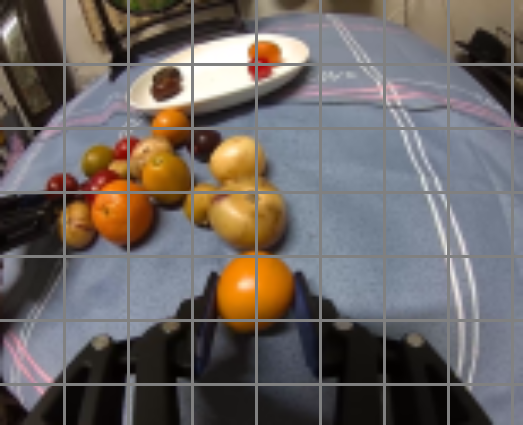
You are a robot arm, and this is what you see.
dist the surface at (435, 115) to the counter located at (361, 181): 13.6 centimeters.
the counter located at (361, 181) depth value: 16.4 centimeters.
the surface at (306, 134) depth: 20.1 centimeters.
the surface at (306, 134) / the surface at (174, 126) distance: 12.2 centimeters.
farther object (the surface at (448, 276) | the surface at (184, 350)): The surface at (448, 276).
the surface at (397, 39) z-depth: 33.8 centimeters.
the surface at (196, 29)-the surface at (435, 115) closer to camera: The surface at (435, 115).
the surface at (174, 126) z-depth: 20.9 centimeters.
